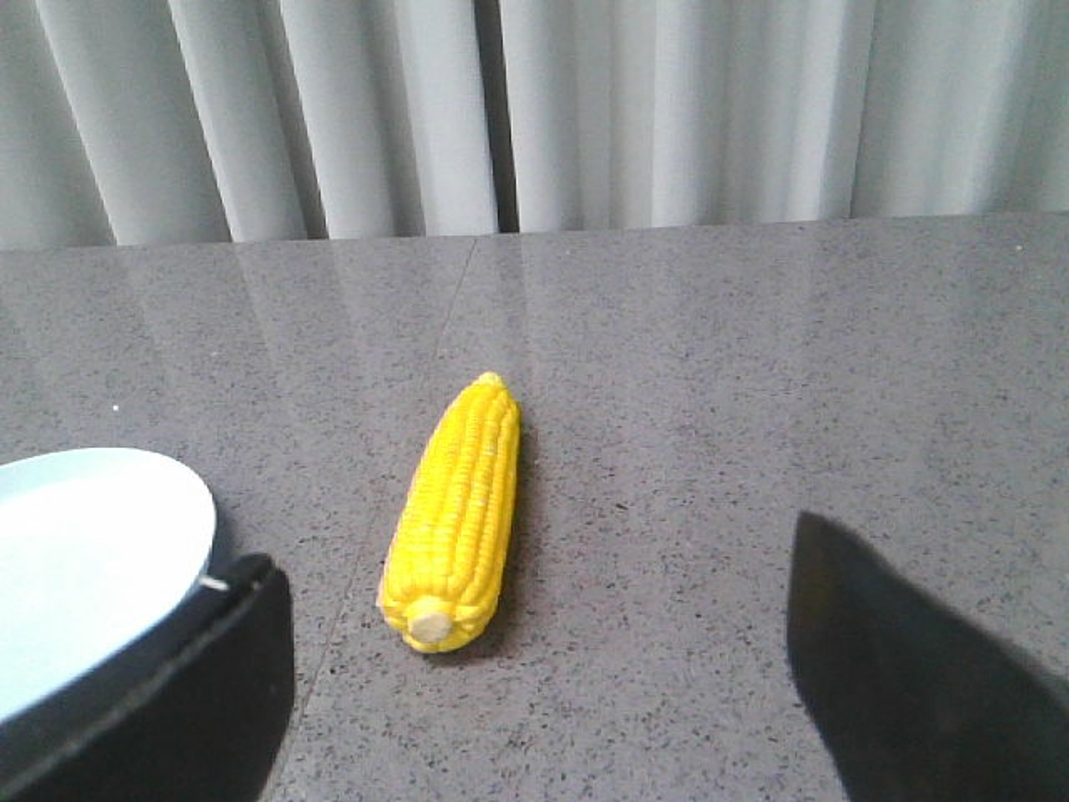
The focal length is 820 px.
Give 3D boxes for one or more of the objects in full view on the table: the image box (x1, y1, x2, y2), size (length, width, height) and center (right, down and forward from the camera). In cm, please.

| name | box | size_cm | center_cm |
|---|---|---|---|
| yellow corn cob | [377, 373, 519, 653] | [15.8, 4.4, 4.9] | [-2.9, 4.6, 37.9] |

